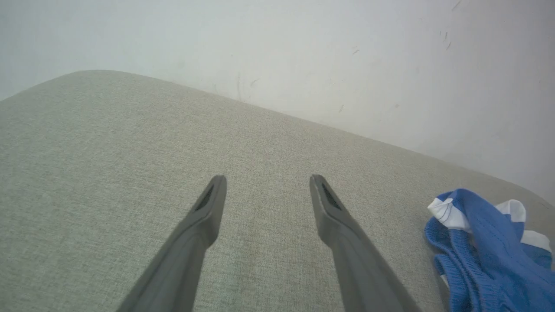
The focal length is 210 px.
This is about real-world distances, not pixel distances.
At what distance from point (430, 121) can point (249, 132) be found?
0.498 metres

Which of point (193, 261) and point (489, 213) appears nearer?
point (193, 261)

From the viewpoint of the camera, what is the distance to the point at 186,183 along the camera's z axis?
0.675 feet

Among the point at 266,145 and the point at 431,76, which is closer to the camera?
the point at 266,145

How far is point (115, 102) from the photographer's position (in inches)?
11.53

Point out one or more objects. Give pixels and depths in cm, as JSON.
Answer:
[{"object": "garment", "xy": [490, 251], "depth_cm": 18.0}]

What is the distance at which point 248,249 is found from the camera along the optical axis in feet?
0.560

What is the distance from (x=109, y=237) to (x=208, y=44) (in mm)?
447

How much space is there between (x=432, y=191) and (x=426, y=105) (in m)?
0.304

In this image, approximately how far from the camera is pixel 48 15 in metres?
0.465

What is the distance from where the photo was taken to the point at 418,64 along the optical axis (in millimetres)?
463

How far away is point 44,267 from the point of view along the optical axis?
0.130m

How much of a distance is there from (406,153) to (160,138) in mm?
416

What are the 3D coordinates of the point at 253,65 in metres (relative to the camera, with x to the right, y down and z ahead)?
(-0.054, -0.198, 0.498)

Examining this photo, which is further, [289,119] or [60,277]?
[289,119]

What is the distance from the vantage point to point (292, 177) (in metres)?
0.249

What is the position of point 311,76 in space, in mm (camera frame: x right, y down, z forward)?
(83, -172, 502)

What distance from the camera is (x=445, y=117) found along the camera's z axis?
1.748ft
